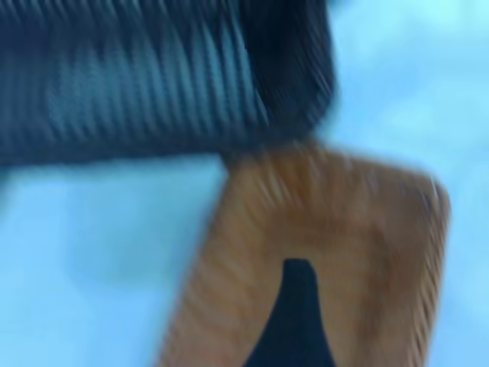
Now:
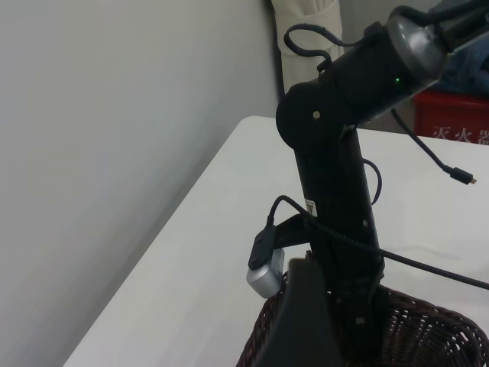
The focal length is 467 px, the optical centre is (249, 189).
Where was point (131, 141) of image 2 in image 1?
out of view
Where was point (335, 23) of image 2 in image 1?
out of view
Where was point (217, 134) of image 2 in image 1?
out of view
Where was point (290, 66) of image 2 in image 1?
out of view
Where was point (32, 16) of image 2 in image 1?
out of view
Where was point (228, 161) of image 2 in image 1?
out of view
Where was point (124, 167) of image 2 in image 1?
out of view
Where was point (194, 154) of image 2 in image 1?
out of view
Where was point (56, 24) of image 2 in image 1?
out of view
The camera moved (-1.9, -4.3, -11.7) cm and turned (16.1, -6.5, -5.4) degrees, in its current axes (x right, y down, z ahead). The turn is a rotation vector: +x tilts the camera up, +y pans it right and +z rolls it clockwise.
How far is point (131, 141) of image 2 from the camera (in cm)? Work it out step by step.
Match in image 1: out of view, so can't triangulate
Depth by eye ≈ 82.8 cm
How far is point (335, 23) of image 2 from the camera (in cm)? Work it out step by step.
Match in image 1: out of view, so can't triangulate
Depth by eye ≈ 120.1 cm
